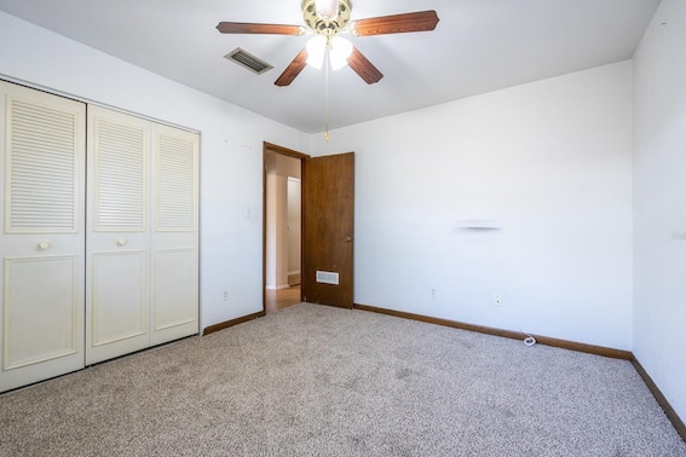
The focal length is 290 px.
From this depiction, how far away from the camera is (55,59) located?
6.65 feet

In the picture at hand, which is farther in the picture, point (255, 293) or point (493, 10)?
point (255, 293)

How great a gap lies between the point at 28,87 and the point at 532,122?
4.17 metres

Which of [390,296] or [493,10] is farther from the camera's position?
[390,296]

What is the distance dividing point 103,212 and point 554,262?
4.02 meters

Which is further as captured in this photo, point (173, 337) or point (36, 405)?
point (173, 337)

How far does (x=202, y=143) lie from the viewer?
9.81 ft

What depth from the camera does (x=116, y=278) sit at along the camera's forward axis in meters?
2.34

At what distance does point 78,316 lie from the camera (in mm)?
2103

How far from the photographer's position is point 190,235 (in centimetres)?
290

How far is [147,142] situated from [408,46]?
2.38m

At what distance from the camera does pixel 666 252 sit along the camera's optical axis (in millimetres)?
1909

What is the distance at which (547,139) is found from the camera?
2891 millimetres

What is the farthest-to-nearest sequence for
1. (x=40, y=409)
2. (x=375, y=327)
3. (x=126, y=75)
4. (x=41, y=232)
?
(x=375, y=327) → (x=126, y=75) → (x=41, y=232) → (x=40, y=409)

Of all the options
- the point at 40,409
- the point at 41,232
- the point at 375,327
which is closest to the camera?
the point at 40,409

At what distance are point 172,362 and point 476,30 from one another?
3.43 meters

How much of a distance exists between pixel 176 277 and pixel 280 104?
7.17ft

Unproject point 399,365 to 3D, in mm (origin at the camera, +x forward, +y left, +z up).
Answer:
(2317, -444, -1101)

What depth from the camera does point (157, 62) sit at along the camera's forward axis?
2.44 meters

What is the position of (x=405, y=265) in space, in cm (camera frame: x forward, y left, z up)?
(362, -76, -46)

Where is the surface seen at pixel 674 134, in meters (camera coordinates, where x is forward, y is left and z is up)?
(1.80, -1.91, 0.54)

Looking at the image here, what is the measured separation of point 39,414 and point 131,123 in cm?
219

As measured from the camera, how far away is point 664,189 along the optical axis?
193 cm
